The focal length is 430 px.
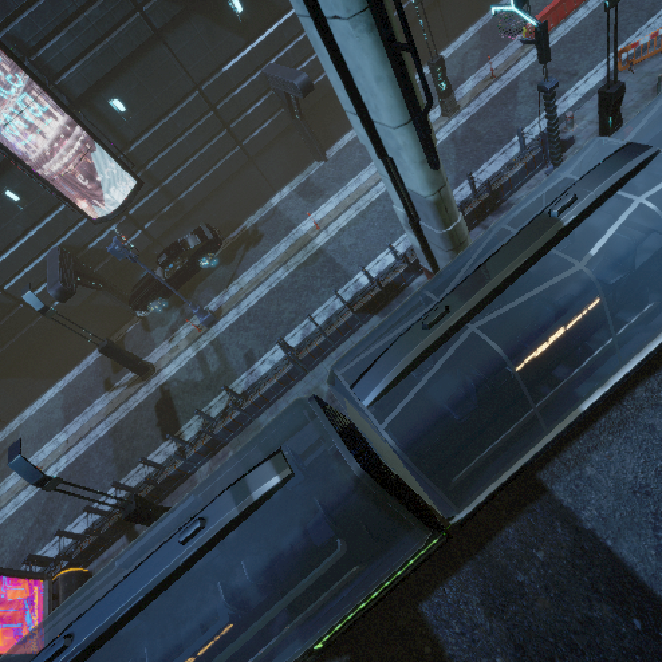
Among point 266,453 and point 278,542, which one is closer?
point 278,542

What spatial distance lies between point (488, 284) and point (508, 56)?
1762 centimetres

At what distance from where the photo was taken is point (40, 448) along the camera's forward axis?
64.4 feet

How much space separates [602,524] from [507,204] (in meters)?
9.76

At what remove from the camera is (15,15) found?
1394 centimetres

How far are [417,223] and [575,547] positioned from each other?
8.25 meters

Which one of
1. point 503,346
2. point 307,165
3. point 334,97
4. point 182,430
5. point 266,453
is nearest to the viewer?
point 503,346

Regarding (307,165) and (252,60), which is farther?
(307,165)

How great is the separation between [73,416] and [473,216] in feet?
62.5

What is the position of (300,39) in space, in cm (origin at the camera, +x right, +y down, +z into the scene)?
(-131, -1278, 1818)

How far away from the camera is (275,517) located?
28.5ft

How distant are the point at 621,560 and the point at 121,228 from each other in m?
20.7

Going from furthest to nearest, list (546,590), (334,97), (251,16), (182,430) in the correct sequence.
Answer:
(334,97) > (251,16) > (182,430) > (546,590)

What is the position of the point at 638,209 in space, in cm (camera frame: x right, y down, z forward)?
(655, -260, 897)

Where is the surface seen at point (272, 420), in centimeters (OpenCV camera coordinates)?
(-191, 288, 1422)

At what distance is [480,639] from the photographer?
9.71 m

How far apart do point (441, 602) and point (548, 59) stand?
13665 mm

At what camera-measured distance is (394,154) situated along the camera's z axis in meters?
8.77

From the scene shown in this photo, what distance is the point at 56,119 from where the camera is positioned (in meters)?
16.0

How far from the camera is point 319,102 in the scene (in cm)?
2034

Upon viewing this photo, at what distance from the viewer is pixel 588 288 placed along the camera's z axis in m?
8.00

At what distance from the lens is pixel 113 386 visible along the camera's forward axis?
19.5 meters

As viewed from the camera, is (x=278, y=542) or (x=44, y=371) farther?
(x=44, y=371)
